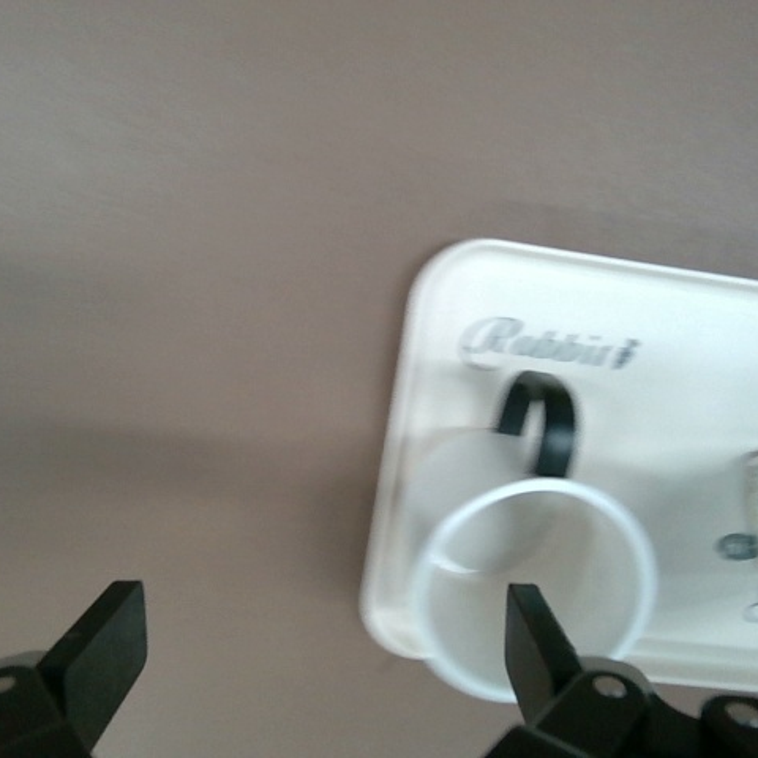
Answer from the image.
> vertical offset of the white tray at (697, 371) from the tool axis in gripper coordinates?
Move the gripper 5.6 cm up.
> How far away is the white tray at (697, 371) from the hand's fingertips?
Close to 23.8 cm.
